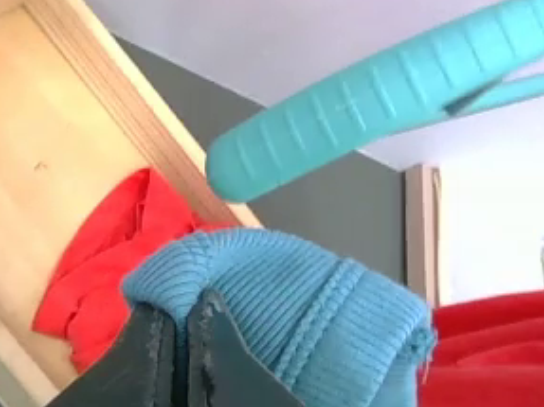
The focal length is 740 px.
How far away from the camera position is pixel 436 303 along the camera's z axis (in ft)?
2.422

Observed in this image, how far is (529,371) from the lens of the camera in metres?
0.360

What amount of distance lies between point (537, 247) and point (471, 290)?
0.163 metres

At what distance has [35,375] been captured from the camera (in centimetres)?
44.9

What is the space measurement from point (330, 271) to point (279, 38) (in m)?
0.530

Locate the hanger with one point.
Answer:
[453, 70]

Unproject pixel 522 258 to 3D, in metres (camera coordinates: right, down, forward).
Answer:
(0.281, 0.063, 0.881)

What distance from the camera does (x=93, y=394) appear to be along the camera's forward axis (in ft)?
0.292

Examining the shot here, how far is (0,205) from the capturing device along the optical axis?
52.4cm

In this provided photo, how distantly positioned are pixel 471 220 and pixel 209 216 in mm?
352

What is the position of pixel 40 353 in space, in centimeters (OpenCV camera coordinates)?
(-16.1, 10.5, 50.1)

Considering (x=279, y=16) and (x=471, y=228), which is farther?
(x=471, y=228)

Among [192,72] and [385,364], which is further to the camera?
[192,72]

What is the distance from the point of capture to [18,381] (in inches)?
17.54

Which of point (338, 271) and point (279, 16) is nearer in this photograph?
point (338, 271)

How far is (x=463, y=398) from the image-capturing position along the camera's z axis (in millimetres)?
373

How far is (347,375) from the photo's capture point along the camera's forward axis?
13.7cm

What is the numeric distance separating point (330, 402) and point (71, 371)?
41.1cm
